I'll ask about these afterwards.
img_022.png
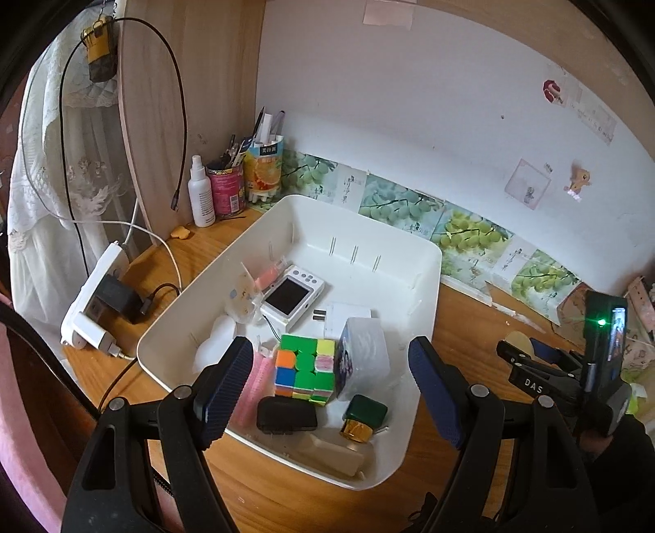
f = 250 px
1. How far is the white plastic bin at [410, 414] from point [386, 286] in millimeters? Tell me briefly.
About 229 mm, straight-line.
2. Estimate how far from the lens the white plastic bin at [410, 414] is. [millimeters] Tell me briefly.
Approximately 178 mm.
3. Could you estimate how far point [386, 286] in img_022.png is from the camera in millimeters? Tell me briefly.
About 384 mm.
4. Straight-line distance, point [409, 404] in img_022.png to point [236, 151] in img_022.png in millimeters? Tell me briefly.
That's roughly 435 mm.
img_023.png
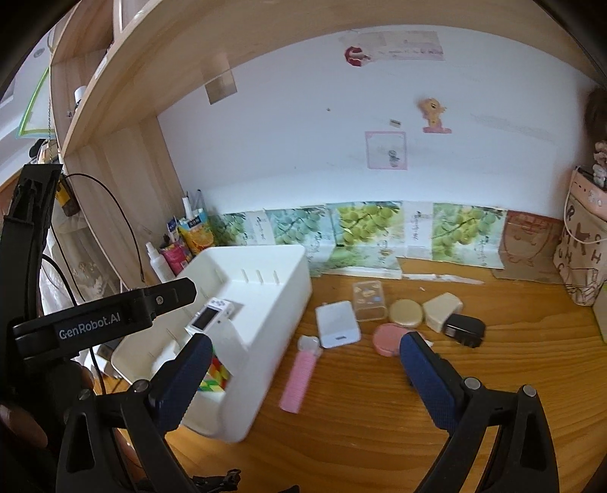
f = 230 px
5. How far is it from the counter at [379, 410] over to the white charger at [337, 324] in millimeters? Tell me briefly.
About 130 mm.
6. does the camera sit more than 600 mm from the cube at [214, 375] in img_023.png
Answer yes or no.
no
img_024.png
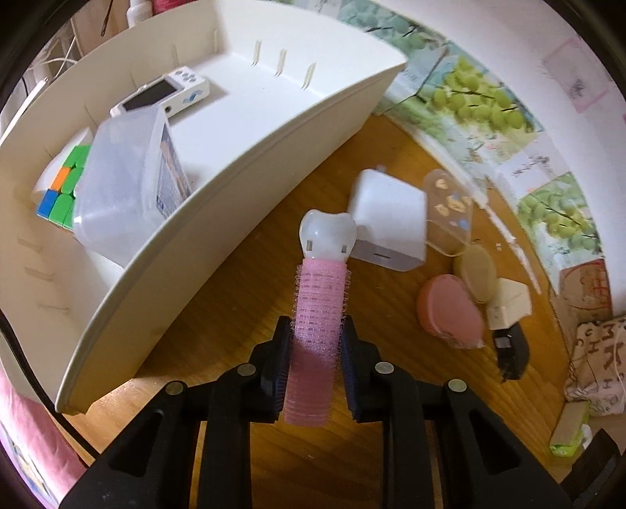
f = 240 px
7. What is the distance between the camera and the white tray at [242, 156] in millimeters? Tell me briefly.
69 mm from the camera.
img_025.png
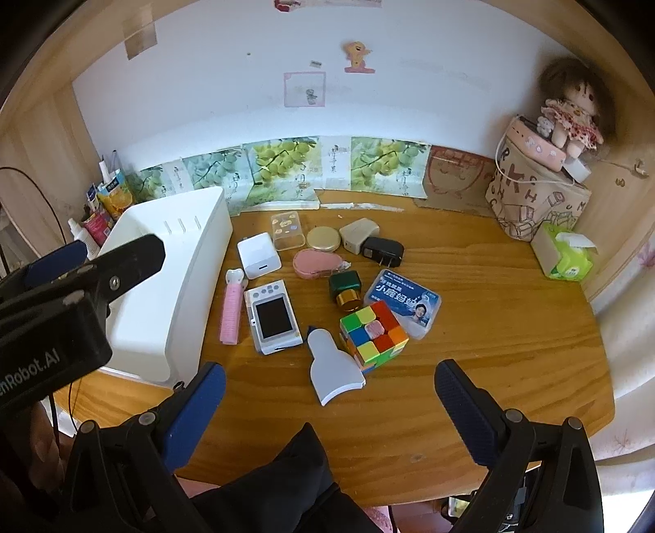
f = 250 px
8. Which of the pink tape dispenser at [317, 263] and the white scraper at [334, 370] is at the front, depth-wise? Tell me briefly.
Pretty sure it's the white scraper.
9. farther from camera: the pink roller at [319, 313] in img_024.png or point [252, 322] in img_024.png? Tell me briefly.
Point [252, 322] in img_024.png is the farther one.
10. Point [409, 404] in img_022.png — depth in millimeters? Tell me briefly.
Somewhere near 192 mm.
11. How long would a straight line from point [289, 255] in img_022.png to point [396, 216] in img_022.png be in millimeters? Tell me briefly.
Around 227 mm, point to point.
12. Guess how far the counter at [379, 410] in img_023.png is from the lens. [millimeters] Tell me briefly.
It's 229 mm away.
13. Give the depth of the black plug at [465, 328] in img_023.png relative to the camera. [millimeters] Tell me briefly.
About 254 mm from the camera.
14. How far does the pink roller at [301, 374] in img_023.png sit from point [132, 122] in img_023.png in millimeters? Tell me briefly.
They're about 668 mm apart.
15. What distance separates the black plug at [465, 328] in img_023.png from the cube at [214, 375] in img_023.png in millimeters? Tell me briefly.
The distance is about 339 mm.
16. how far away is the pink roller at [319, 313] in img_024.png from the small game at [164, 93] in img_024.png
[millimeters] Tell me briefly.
219 mm or so.
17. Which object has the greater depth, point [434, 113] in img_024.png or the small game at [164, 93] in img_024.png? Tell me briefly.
That's point [434, 113] in img_024.png.
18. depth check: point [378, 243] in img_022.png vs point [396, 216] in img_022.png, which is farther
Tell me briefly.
Point [396, 216] in img_022.png is further away.
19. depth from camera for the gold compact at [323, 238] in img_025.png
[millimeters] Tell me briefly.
Close to 387 mm.
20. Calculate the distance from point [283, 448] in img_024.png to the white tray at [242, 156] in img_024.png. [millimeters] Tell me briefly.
Approximately 165 mm.
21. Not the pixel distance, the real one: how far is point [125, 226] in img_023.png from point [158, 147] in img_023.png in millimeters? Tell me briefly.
Roughly 237 mm in a straight line.
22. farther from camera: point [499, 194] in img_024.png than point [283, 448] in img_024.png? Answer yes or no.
yes
